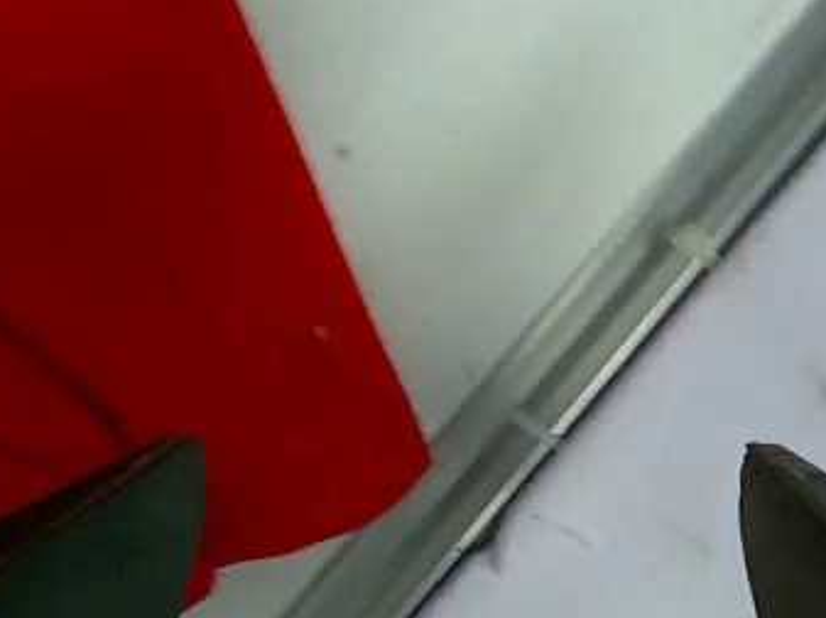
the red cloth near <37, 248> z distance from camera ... 17 centimeters
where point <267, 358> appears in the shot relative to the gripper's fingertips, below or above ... above
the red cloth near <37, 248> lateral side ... left
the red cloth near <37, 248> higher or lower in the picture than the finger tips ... higher
